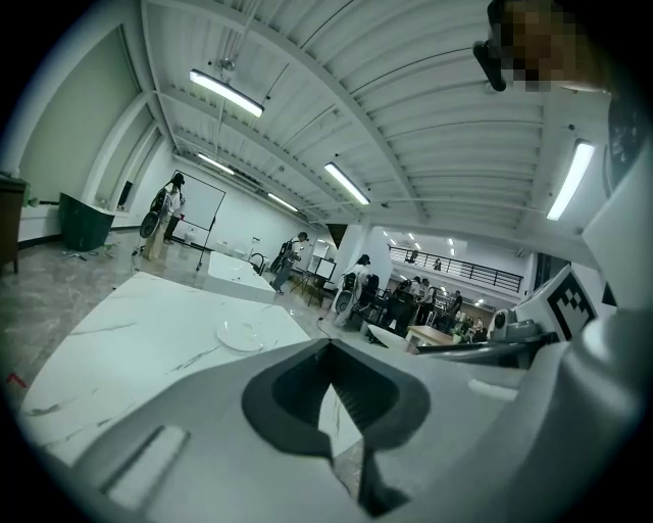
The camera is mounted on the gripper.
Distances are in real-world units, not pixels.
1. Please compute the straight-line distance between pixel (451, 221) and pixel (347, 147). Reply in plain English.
Straight line: 2.46 metres.
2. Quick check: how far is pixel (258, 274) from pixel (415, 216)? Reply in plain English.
I get 3.39 metres.
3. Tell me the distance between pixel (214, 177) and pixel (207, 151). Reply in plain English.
I'd say 0.90 metres.
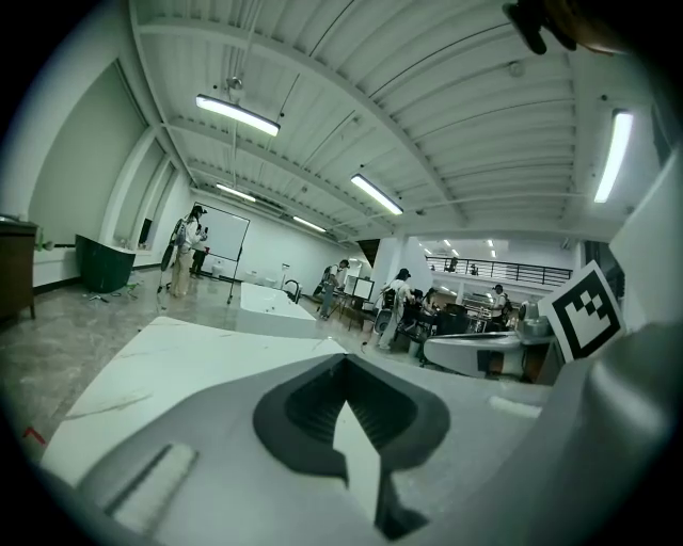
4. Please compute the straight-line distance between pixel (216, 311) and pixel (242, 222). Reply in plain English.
Straight line: 1.84 metres.
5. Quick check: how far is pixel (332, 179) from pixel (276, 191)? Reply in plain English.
I get 1.97 metres.
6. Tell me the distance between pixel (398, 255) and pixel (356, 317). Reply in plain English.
I'd say 1.97 metres.
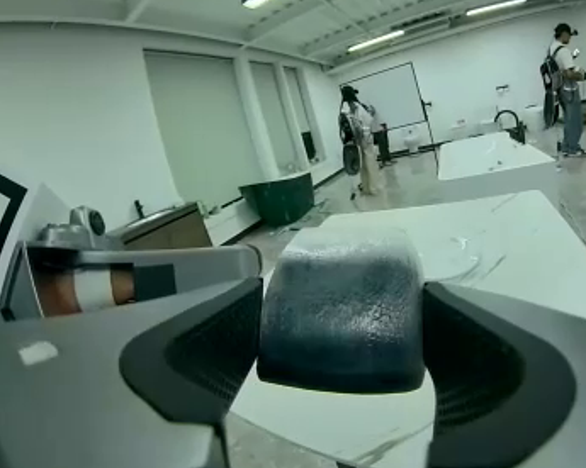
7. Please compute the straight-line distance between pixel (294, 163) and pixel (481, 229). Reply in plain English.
Straight line: 4.34 metres.
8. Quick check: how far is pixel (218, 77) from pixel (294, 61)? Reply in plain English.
I get 1.83 metres.
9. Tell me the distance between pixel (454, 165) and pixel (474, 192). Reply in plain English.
I'd say 0.76 metres.
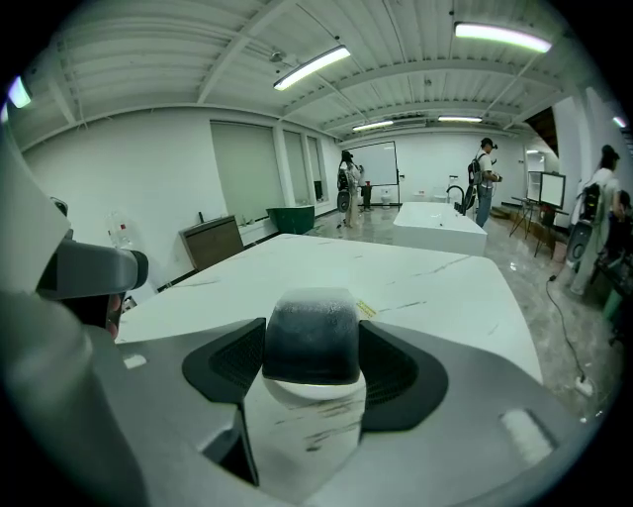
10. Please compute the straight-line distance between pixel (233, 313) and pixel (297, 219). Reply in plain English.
Straight line: 2.83 metres.
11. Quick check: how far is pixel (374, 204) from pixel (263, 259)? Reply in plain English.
I get 5.23 metres.
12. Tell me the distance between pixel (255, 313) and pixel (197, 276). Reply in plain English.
I'd say 0.27 metres.
